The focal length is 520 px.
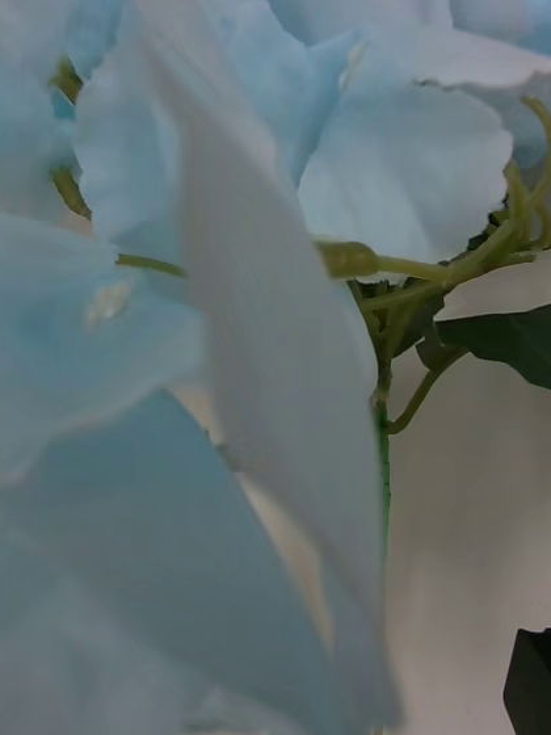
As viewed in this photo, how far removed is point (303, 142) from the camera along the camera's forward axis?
0.066 m

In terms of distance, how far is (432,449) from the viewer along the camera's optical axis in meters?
0.143

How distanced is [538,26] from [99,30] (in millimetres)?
69

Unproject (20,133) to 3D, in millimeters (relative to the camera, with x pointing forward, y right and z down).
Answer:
(82, -40, -37)

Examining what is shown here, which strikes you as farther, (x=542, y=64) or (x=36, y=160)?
(x=36, y=160)

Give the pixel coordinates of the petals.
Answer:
(227, 362)

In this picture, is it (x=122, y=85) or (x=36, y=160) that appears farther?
(x=36, y=160)

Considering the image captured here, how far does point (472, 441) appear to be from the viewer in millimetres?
143

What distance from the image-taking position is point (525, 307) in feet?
0.446

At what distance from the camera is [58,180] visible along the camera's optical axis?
94 millimetres

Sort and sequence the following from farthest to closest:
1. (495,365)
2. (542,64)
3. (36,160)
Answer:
1. (495,365)
2. (36,160)
3. (542,64)

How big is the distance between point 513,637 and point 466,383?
0.082 metres

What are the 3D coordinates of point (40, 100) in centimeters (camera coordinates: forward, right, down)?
(8.2, -3.7, -4.2)

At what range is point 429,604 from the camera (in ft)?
0.498

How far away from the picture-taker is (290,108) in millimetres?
66

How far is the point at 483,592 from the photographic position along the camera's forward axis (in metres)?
0.151

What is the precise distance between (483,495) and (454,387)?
3.3 cm

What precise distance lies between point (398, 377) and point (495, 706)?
11.4 centimetres
